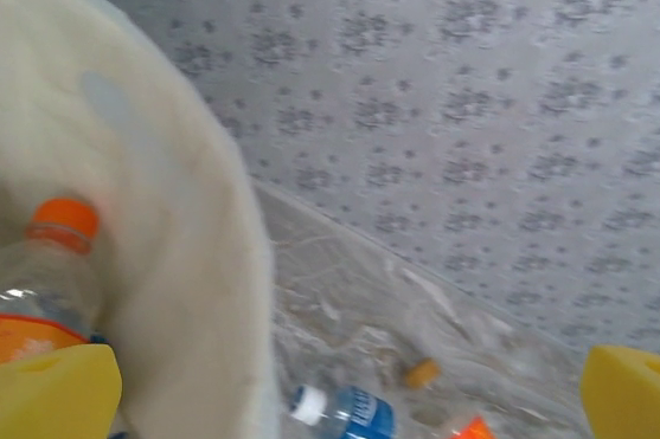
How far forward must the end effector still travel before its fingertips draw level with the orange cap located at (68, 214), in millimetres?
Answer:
It's 147 mm.
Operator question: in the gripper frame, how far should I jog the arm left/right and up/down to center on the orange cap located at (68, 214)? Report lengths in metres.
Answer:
The gripper should go 0.149 m left and 0.043 m down.
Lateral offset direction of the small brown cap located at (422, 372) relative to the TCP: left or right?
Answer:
Confirmed: right.
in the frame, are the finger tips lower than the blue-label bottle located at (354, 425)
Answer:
No.
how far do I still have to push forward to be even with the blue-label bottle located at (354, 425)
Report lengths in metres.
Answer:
About 0.211 m, forward only.
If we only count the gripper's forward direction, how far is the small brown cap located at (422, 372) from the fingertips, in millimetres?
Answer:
It's 299 mm.
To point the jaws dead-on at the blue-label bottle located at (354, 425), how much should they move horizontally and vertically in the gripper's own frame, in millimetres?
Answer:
Shift 7 mm right and 284 mm down.
